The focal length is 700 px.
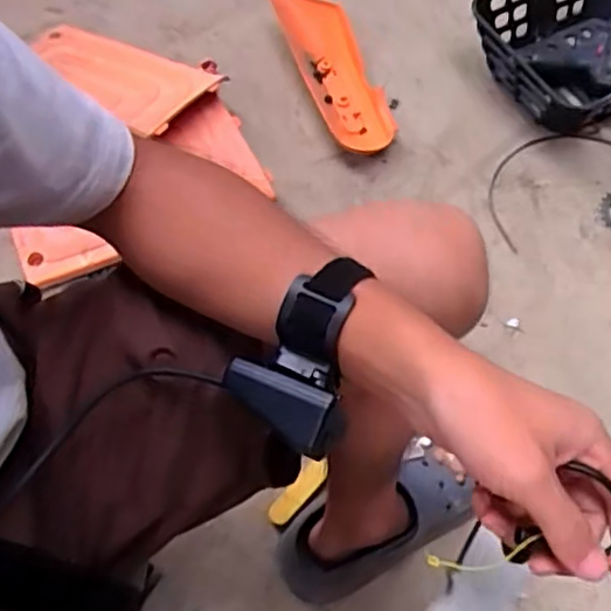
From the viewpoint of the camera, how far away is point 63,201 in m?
0.386

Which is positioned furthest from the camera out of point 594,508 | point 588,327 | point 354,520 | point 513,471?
point 588,327

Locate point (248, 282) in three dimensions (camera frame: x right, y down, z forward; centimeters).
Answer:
(-3.1, -1.3, 39.0)

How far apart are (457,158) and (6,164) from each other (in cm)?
77.0

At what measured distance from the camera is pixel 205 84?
1.014 meters

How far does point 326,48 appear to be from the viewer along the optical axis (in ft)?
3.567

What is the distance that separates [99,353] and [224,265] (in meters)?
0.105

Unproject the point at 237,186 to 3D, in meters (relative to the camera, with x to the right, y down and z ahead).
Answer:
(-0.039, -0.070, 0.412)

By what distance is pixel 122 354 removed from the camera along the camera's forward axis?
17.34 inches

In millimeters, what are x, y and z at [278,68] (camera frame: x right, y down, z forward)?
(-42, -373, 1085)

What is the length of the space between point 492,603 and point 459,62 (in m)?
0.890

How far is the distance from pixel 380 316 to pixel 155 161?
162 mm

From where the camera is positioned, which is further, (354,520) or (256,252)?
(354,520)

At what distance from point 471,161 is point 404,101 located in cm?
15.0

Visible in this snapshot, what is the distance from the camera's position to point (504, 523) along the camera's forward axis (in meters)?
0.351

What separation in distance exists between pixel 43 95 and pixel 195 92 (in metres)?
0.683

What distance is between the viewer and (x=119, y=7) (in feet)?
3.946

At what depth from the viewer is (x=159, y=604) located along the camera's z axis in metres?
0.785

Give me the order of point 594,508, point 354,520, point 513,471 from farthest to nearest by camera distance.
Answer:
point 354,520 → point 594,508 → point 513,471

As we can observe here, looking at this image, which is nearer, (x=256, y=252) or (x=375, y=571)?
(x=256, y=252)

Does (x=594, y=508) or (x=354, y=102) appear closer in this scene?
(x=594, y=508)

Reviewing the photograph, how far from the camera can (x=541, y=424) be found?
321 millimetres

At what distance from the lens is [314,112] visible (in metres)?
1.049
